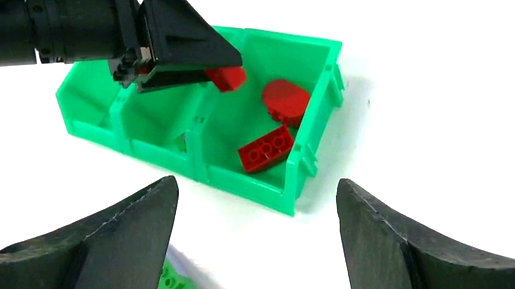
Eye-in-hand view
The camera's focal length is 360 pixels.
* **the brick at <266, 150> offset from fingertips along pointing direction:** 165 millimetres
